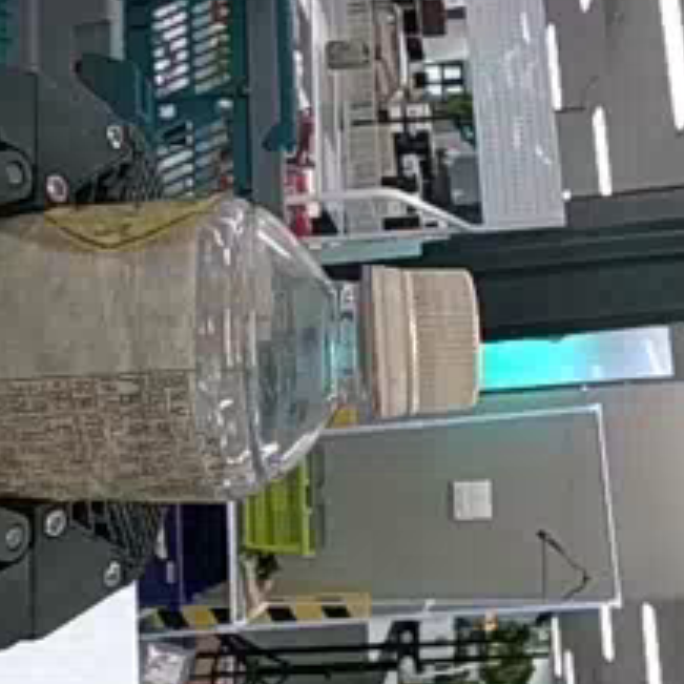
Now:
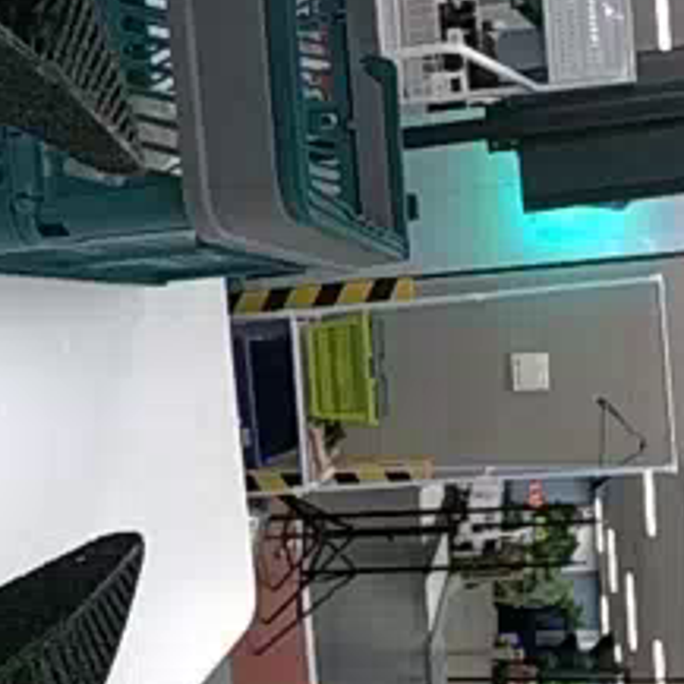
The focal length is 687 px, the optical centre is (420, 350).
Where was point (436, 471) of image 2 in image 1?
[374, 606]
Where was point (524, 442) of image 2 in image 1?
[467, 574]
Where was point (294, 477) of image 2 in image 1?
[224, 612]
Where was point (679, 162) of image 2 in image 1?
[608, 301]
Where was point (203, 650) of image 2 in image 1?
out of view
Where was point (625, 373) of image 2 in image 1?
[568, 502]
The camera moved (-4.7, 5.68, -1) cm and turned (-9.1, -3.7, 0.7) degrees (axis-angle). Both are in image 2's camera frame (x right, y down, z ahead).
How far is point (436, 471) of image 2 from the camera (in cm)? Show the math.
Same point in image 1: (374, 606)
Lens distortion: small
Corrected for the turn = (374, 606) rotated by (9.1, 3.7, -0.7) degrees = (422, 488)
Disparity in y = 488 − 471 = 17 px
Pixels from centre = 488 − 350 = 138 px
Depth = (focal length × move down − pixels from centre × move ahead) ÷ disparity = (687 × 5.68 − 138 × (-1)) ÷ 17 = (3902.16 − (-138)) ÷ 17 = 4040.16 ÷ 17 = 237.7 cm
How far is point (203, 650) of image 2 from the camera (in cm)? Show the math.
Same point in image 1: out of view, so can't triangulate
Depth by eye ≈ 68.6 cm
